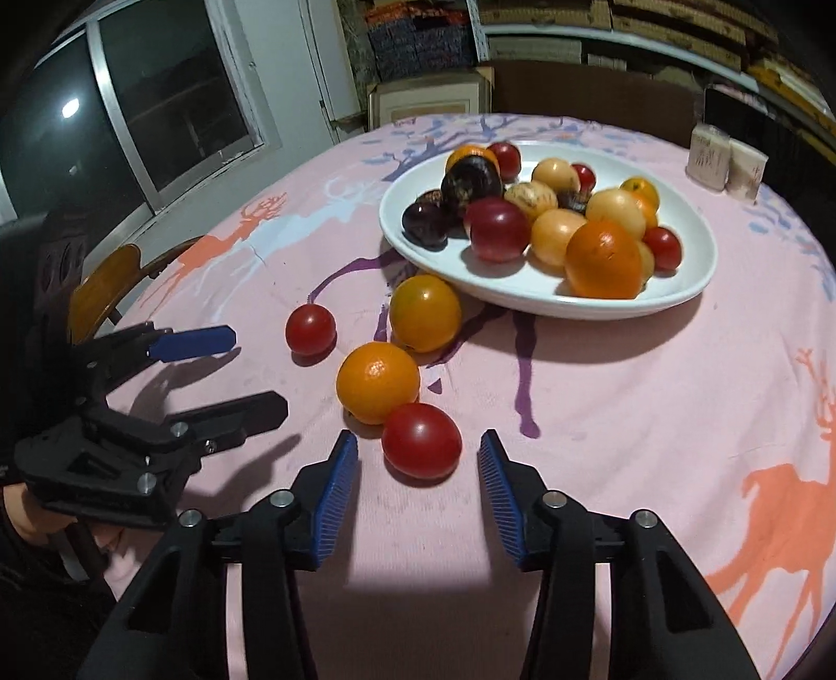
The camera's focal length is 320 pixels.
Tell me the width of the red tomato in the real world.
about 3.2 centimeters

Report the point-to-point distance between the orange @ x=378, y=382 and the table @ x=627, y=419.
about 11.3 centimeters

